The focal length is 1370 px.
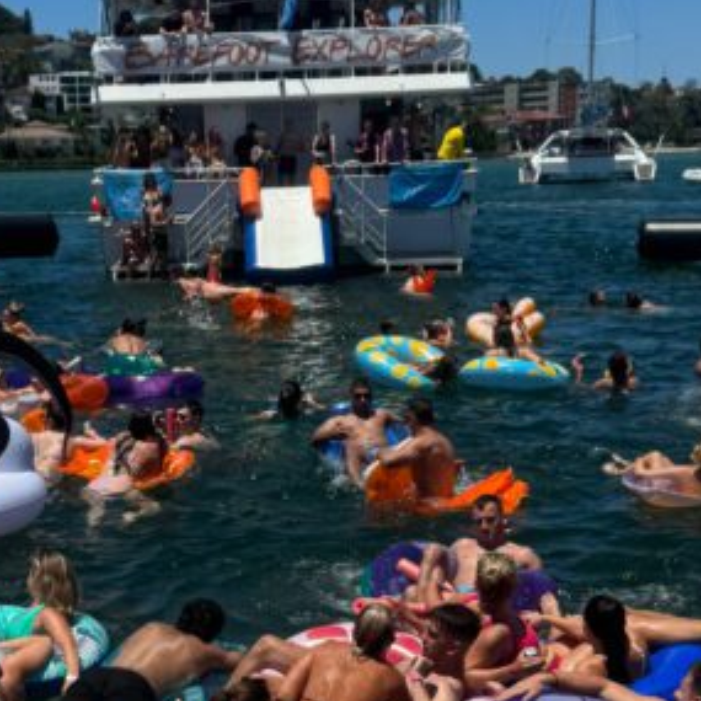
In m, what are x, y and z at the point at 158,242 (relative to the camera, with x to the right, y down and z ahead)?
(-4.40, -2.45, 31.48)

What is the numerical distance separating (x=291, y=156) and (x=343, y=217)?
3.56 m

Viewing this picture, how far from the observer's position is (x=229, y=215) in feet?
102

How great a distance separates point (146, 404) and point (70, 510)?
4.31 metres

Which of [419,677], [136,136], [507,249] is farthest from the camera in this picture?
[507,249]

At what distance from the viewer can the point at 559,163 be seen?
76.9 meters

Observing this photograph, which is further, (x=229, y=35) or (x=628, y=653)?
(x=229, y=35)

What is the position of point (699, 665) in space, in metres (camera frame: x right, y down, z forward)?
(1.80, 1.62, 7.03)

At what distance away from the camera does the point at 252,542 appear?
12456mm

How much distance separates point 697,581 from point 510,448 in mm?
4823

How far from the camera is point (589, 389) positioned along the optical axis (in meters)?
19.2

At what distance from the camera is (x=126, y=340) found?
65.4ft

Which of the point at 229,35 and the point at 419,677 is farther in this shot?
the point at 229,35

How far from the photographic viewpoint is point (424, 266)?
1247 inches

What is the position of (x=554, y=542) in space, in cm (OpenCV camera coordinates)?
(186, 176, 1252)

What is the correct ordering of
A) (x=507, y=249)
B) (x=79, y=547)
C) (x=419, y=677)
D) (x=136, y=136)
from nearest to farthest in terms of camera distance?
(x=419, y=677) → (x=79, y=547) → (x=136, y=136) → (x=507, y=249)

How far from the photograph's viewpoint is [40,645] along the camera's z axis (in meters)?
8.56

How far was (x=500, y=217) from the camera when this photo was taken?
57155 millimetres

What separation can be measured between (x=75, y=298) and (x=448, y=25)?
36.7ft

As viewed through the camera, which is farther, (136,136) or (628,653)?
(136,136)

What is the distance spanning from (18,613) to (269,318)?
648 inches

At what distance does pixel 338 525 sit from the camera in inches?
509

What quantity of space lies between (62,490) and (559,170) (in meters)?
65.8
